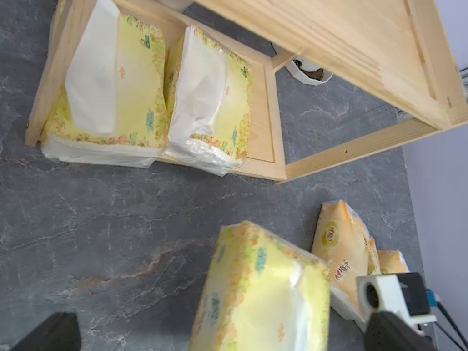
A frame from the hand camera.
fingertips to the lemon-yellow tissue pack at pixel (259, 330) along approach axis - 70 mm
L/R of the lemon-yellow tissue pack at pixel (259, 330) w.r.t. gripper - Right
